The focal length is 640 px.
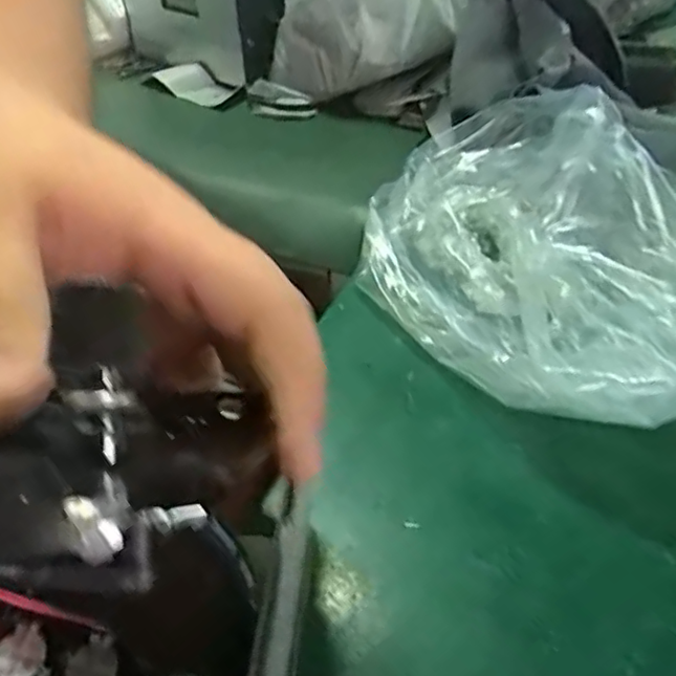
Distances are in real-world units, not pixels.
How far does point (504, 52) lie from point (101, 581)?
37.6 centimetres

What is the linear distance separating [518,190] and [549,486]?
16.2 centimetres

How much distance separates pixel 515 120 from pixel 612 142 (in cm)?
6.3

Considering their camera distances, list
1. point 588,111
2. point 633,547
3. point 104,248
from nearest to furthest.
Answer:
1. point 104,248
2. point 633,547
3. point 588,111

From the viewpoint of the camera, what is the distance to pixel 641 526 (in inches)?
8.62

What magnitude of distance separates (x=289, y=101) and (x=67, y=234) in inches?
12.76

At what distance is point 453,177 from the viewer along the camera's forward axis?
13.61 inches

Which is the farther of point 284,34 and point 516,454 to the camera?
point 284,34

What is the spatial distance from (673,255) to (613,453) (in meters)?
0.080

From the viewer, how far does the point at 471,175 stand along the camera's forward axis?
0.343 meters

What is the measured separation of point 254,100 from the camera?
44.8cm

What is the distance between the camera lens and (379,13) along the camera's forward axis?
41.1 centimetres

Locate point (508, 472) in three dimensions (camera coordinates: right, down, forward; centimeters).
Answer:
(6.4, 5.1, 24.0)

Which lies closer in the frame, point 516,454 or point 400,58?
point 516,454

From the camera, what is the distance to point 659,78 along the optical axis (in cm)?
43.3

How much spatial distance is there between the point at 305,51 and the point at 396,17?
6.0 centimetres

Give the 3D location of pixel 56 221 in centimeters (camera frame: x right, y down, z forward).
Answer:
(-6.9, -2.8, 15.5)

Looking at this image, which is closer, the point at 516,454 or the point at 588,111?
the point at 516,454

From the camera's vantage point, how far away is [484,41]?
40.0 cm

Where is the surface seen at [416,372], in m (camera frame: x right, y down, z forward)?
(0.033, 0.015, 0.271)

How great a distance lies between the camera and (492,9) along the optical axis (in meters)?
0.401

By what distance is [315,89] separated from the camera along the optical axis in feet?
1.420

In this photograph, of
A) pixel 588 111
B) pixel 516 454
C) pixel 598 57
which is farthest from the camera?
pixel 598 57
